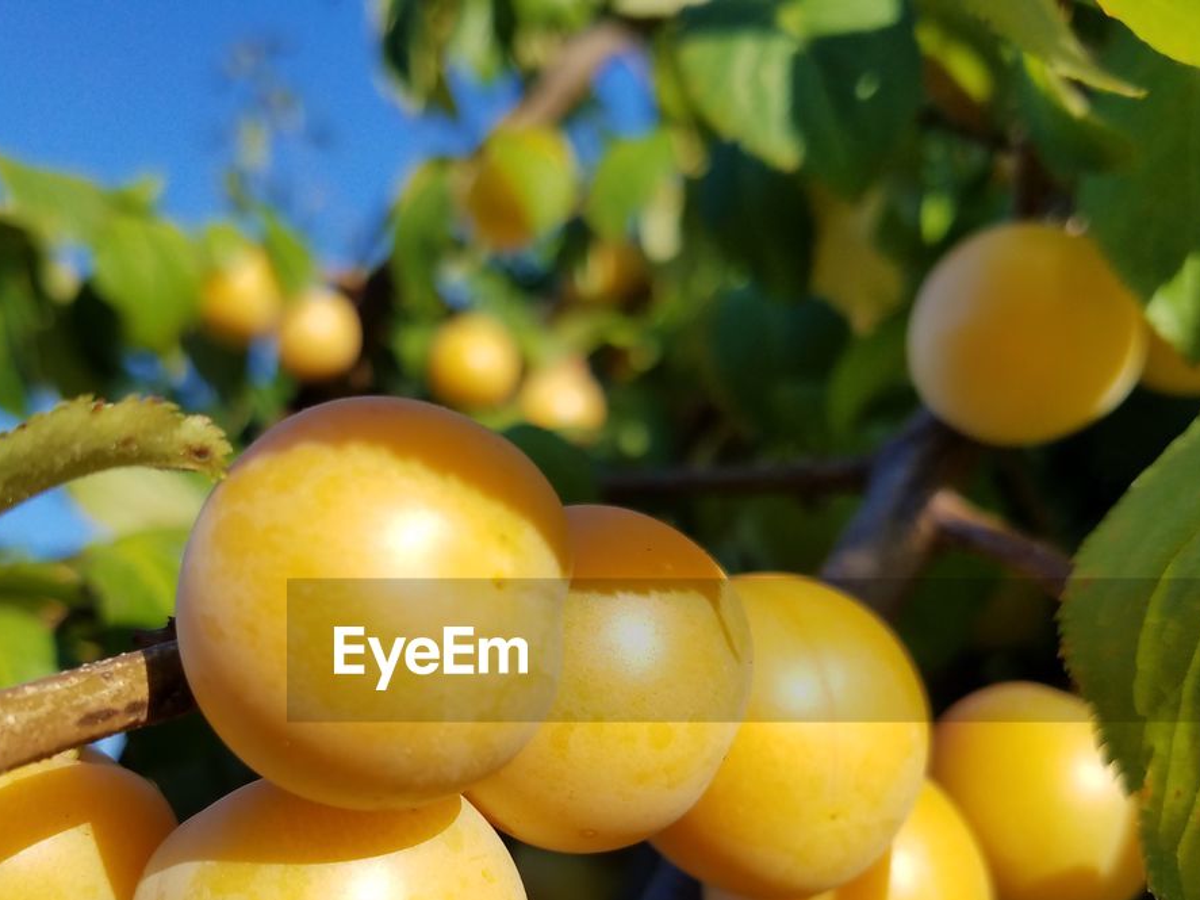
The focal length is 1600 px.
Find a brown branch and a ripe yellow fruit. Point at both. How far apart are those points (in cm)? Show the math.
Brown branch: at (739, 481), depth ≈ 24.3 cm
Ripe yellow fruit: at (378, 574), depth ≈ 10.9 cm
Gap in the image plane ≈ 4.6 cm
Depth gap = 24.3 − 10.9 = 13.4 cm
Straight-line distance = √(gap in the image plane² + depth gap²) = √(4.6² + 13.4²) = 14.2 cm
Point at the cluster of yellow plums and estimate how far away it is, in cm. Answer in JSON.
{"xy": [1064, 336], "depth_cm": 19.5}
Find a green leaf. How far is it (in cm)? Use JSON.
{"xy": [26, 478], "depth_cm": 12.1}
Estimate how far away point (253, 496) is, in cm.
11.2
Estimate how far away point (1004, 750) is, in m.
0.172
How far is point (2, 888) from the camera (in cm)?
12.1
